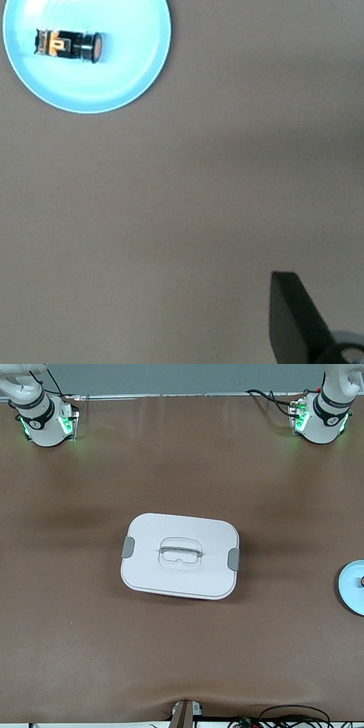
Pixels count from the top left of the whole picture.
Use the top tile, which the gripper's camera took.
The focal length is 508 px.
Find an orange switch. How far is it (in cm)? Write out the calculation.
Location: (71, 44)
Edges: (35, 43), (101, 48)
Span in pixels = sqrt((101 - 35)^2 + (48 - 43)^2) = 66 px
True span ≈ 7.2 cm
Depth = focal length * true span / span in pixels = 508 * 7.2 / 66 = 55.4 cm
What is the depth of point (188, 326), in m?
0.64
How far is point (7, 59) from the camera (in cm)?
58.4
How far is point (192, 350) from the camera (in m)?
0.64
